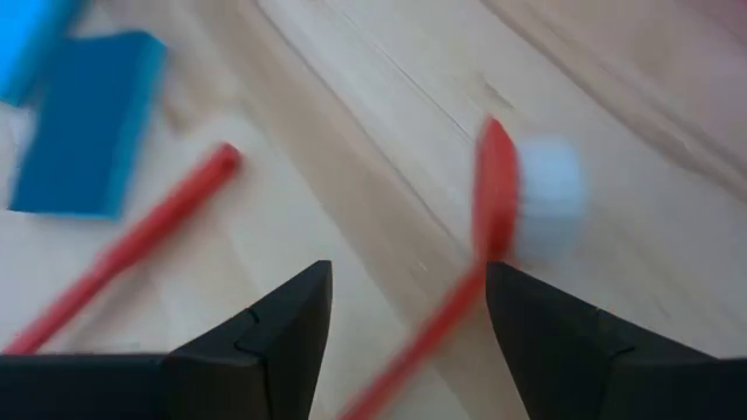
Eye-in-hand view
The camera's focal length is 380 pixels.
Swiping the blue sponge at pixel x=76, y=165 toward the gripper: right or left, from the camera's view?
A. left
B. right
B. right
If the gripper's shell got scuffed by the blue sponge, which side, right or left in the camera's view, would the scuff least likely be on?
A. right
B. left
A. right
